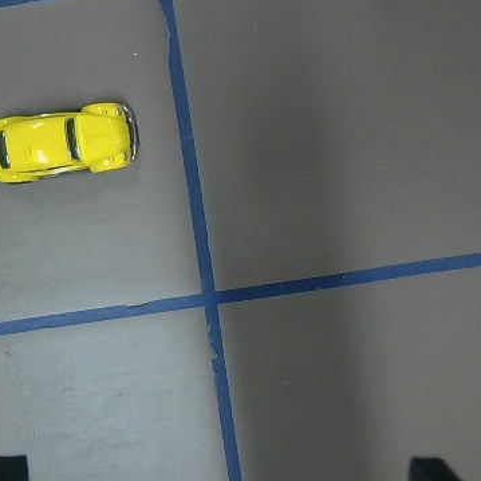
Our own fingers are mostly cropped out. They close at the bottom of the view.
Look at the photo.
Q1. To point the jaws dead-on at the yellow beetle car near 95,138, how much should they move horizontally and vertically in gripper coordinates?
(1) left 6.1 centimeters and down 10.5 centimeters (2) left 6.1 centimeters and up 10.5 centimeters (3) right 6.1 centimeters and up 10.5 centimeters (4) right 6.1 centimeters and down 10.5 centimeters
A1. 2

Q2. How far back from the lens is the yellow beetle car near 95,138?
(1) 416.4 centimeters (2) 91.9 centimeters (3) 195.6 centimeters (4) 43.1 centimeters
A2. 4

